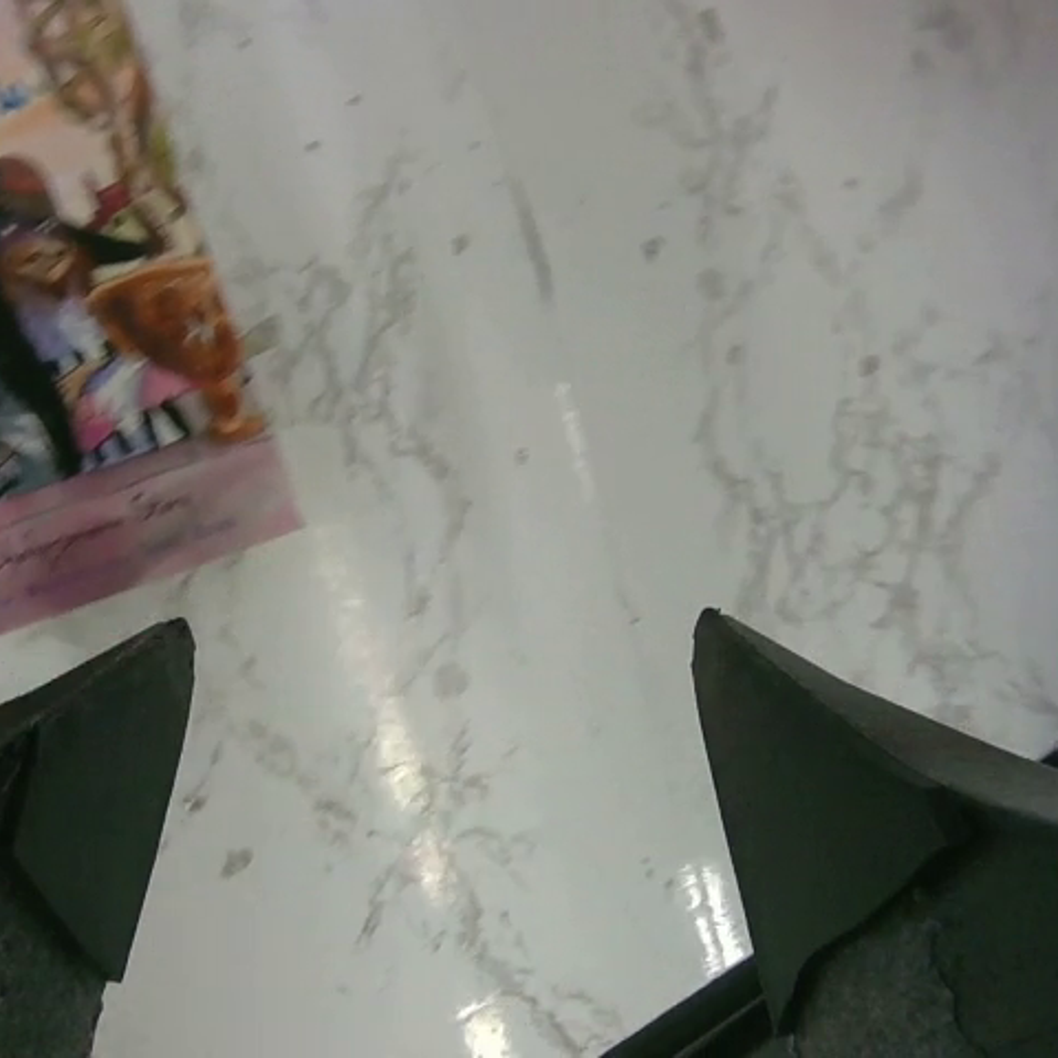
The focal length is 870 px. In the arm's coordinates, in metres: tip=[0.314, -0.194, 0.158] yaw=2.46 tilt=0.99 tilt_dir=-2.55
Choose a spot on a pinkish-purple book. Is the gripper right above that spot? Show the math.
Pinkish-purple book: at (5, 419)
Going straight down, the gripper lands at: (267, 608)
Offset right in the picture ≈ -0.077 m
Offset up in the picture ≈ 0.055 m
Picture right, in the arm's axes = (cos(yaw), sin(yaw)) = (cos(2.46), sin(2.46)) = (-0.777, 0.630)
Picture up, in the arm's axes = (-sin(yaw), cos(yaw)) = (-0.630, -0.777)
Move = offset right · picture right + offset up · picture up = -0.077 · (-0.777, 0.630) + 0.055 · (-0.630, -0.777) = (0.025, -0.091) m
New position = tip + move = (0.314, -0.194) + (0.025, -0.091) = (0.339, -0.285) m
Length of the move = √(0.025² + (-0.091)²) = 0.094 m
Lined up (within 0.02 m)? 0.094 ≥ 0.02, so no
